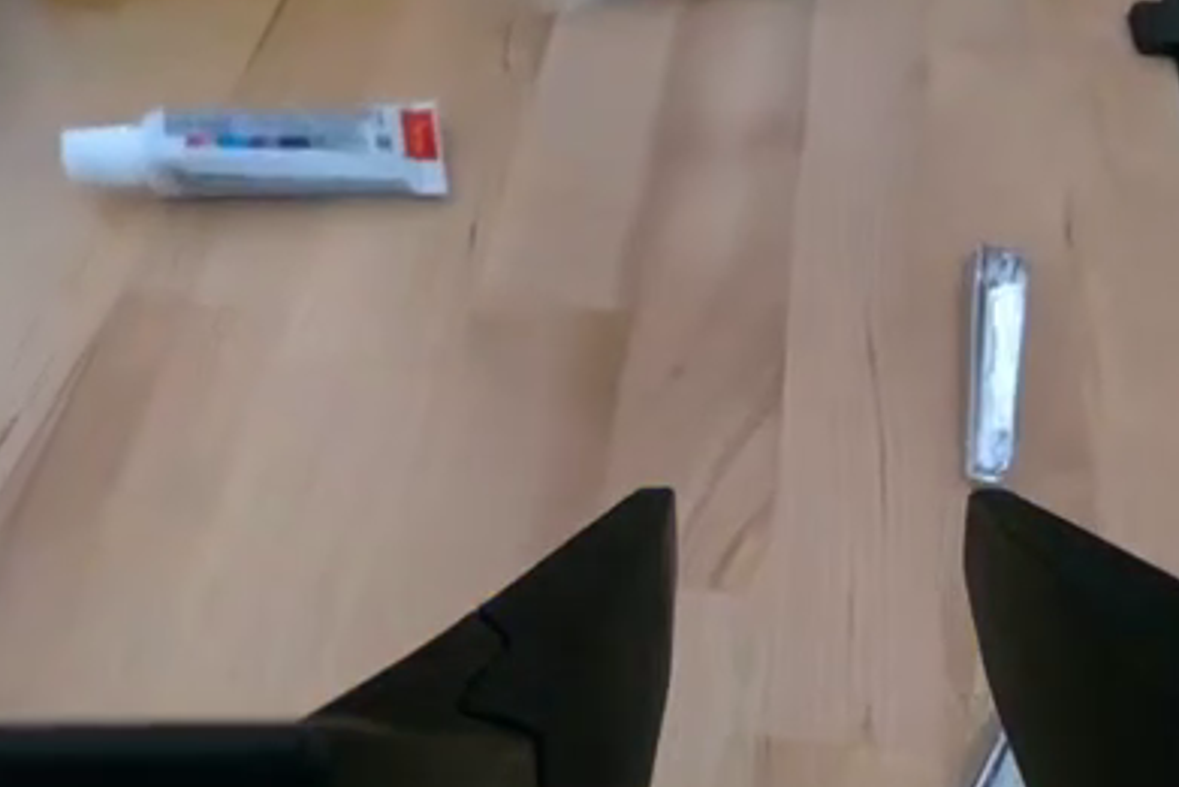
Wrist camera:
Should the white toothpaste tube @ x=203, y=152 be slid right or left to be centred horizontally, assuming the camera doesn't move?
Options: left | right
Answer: right
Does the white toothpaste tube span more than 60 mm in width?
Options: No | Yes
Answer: No
